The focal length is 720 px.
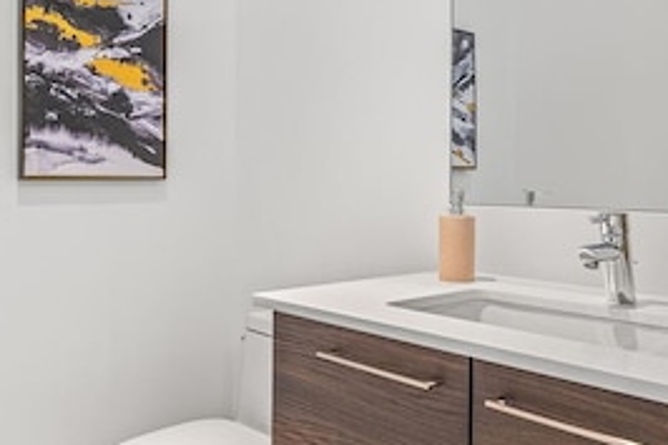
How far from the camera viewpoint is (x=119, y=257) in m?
2.11

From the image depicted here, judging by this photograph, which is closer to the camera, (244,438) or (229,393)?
(244,438)

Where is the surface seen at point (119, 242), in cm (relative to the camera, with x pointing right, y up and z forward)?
(-65, -6, 211)

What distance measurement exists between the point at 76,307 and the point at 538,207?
1.26m

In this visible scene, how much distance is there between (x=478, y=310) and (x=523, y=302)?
0.09 m

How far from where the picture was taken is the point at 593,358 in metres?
1.00

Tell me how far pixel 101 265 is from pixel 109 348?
0.82ft

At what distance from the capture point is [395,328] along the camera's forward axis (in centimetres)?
120

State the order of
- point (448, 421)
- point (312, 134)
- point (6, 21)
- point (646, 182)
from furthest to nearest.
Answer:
point (312, 134)
point (6, 21)
point (646, 182)
point (448, 421)

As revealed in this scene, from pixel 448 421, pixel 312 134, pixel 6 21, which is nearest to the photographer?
pixel 448 421

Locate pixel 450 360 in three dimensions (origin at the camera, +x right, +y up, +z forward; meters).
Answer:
(0.16, -0.20, 1.13)

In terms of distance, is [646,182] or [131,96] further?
[131,96]

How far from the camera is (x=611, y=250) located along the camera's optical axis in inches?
56.1

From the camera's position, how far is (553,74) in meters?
1.66

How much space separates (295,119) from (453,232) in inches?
29.7

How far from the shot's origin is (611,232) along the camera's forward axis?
1443 mm

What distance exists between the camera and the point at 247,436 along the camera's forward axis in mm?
1883

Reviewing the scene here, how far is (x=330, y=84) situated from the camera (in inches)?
82.6

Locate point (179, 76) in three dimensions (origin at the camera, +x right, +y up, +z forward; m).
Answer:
(-0.50, 0.47, 2.26)

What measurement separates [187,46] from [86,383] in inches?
43.1

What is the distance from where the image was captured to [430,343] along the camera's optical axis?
1156 millimetres

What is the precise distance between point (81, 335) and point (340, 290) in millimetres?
903

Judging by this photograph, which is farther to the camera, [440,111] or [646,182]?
[440,111]
